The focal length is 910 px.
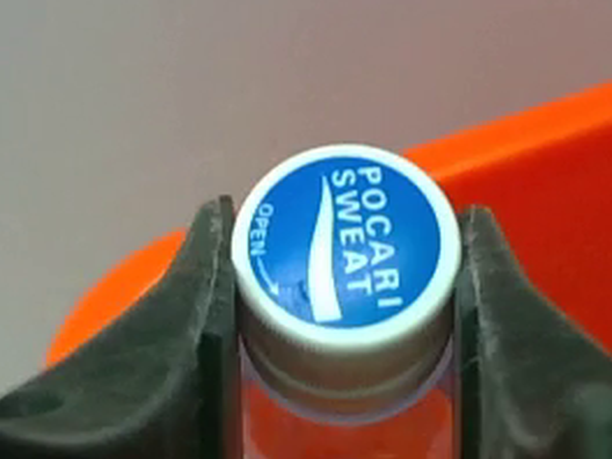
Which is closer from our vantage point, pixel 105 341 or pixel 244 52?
pixel 105 341

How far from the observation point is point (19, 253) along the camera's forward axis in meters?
0.44

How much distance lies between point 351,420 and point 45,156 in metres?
0.32

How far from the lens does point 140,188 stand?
0.43m

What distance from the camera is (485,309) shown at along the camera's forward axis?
9.8 cm

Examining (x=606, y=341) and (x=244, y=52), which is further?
(x=244, y=52)

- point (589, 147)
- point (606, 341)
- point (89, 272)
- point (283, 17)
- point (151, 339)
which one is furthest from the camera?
point (89, 272)

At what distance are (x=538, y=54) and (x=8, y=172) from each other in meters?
0.25

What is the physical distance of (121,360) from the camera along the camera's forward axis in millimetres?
91

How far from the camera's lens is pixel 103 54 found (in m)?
0.38

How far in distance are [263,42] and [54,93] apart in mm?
89

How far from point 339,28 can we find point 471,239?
0.951 feet

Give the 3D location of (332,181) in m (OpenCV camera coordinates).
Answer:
(0.004, -0.006, 0.121)

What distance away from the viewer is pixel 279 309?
11.0cm

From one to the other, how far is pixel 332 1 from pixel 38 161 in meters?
0.14

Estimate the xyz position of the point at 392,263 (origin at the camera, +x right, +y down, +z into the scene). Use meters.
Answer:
(0.011, 0.004, 0.114)

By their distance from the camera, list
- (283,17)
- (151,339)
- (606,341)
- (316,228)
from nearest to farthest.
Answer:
(151,339) → (316,228) → (606,341) → (283,17)

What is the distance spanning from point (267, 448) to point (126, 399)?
4.2 centimetres

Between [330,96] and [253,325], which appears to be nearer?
[253,325]

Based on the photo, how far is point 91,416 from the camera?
7.4 centimetres

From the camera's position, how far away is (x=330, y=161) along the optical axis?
0.12m

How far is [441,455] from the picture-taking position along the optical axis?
13.0cm

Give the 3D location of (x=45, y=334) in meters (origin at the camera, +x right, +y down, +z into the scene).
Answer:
(-0.127, 0.050, 0.472)
